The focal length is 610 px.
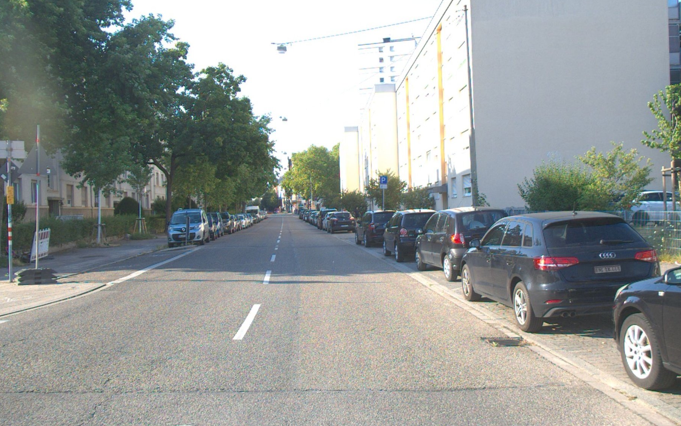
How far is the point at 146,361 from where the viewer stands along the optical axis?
6445mm

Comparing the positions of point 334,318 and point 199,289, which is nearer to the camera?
point 334,318

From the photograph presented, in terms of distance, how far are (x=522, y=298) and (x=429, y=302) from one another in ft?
9.33

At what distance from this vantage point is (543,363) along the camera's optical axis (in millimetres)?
6383

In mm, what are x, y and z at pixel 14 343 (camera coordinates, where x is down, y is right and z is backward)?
(1529, -3997, -7502)

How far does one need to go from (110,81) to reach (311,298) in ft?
40.2

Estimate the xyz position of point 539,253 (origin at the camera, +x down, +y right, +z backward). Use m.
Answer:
(0.49, 2.49, -7.64)

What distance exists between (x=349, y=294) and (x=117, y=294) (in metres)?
4.68

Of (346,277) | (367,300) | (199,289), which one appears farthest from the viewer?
(346,277)

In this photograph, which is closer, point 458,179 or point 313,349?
point 313,349

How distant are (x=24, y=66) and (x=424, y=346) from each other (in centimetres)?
1524

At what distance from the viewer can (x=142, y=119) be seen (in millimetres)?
20597

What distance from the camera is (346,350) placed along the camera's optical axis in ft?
23.5

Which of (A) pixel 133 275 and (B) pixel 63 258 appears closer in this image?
(A) pixel 133 275

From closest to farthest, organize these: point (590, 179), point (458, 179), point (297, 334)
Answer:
point (297, 334) < point (590, 179) < point (458, 179)

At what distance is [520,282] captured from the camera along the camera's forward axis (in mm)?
8183

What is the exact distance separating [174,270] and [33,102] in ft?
19.1

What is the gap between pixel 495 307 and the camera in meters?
10.0

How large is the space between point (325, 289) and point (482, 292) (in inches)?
156

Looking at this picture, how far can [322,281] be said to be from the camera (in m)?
14.4

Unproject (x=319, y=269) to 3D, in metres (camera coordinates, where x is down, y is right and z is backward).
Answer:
(1.52, -0.60, -17.13)

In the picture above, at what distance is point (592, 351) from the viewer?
22.3ft

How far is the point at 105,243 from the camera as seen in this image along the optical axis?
30927 mm
